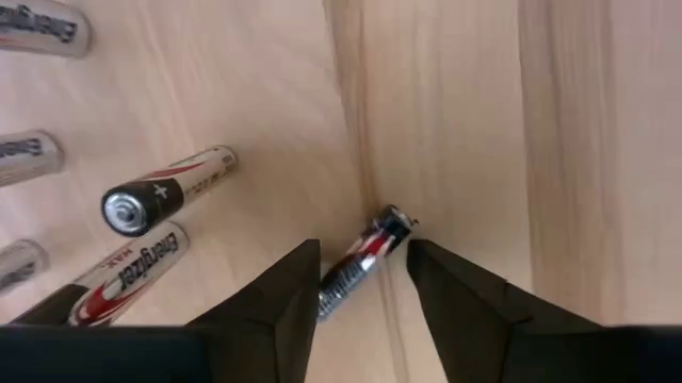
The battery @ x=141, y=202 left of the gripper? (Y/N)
Y.
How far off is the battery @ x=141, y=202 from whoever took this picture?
64 mm, roughly.
